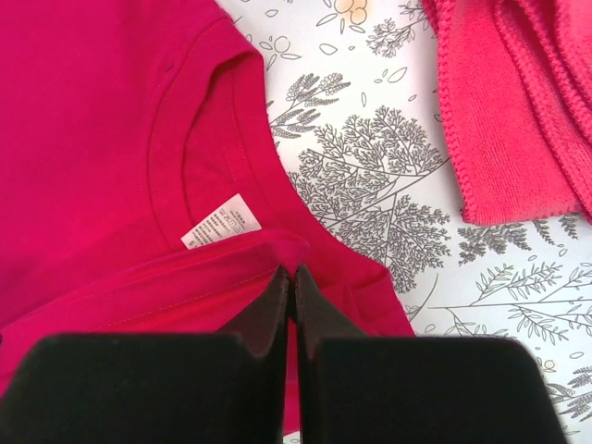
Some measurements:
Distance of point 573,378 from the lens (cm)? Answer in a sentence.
Measured from the camera, point 573,378 is 22.4 cm away.
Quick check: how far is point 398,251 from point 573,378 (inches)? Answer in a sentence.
The 3D distance between point 398,251 and point 573,378 comes to 5.5 in.
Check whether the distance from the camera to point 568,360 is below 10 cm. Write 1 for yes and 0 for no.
0
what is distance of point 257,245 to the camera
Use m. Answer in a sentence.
Point 257,245 sits 0.168 m from the camera.
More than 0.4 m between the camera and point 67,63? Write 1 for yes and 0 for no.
0
